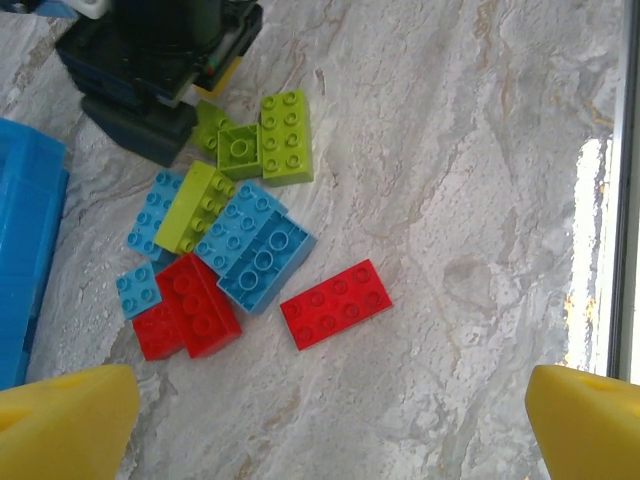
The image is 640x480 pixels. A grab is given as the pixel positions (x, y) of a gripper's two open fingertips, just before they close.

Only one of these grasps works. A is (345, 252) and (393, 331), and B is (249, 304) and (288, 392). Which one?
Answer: A

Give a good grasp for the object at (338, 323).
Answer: [[321, 268], [357, 345]]

